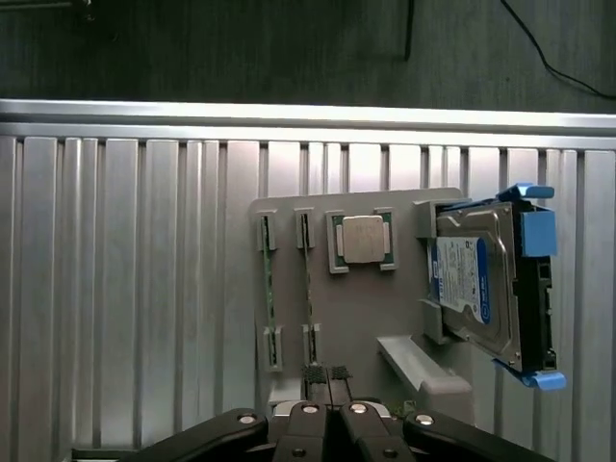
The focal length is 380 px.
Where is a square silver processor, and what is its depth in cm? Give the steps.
Position in the image: (364, 236)
Edges: (364, 215), (366, 261)
Apparent span = √((366 − 364)² + (261 − 215)²) = 46 px
Physical span ≈ 4.3 cm
Distance from the camera = focal length × physical span ÷ apparent span = 380 × 4.3 ÷ 46 = 35.5 cm
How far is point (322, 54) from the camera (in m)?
1.227
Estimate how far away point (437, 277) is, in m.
0.335
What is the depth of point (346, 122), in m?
0.376
